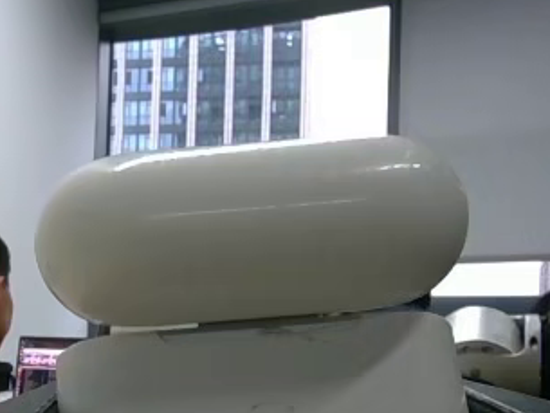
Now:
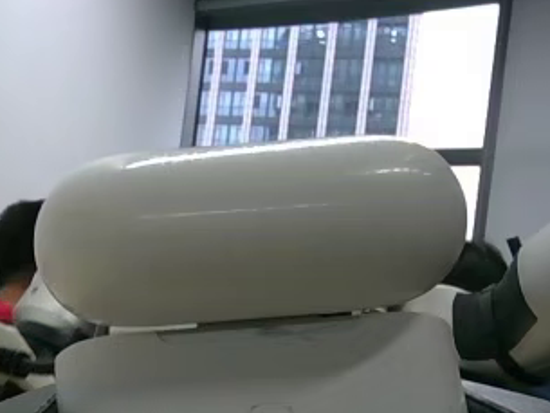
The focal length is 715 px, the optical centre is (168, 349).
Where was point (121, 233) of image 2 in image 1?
moved
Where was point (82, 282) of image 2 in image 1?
moved
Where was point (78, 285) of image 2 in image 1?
moved
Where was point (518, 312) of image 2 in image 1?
moved
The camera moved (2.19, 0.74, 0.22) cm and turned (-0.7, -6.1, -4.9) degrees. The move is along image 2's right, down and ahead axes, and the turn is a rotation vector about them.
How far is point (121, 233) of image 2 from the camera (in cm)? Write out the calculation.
Match in image 1: it moved, so can't triangulate
Estimated depth: about 8.3 cm
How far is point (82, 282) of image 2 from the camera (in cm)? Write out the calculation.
Match in image 1: it moved, so can't triangulate
Estimated depth: about 8.5 cm
